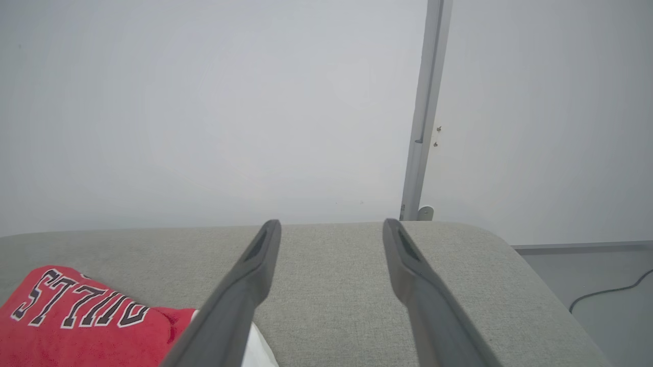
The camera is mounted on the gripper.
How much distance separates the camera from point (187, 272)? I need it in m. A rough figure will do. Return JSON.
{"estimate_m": 0.37}
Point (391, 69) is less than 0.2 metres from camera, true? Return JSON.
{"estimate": false}
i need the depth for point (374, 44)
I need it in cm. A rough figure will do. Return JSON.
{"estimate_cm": 48}
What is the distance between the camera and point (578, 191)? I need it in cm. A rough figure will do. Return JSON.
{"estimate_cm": 72}
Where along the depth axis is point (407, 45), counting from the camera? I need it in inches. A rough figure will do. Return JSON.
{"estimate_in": 19}
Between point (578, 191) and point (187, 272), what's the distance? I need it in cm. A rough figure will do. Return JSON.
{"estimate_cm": 102}
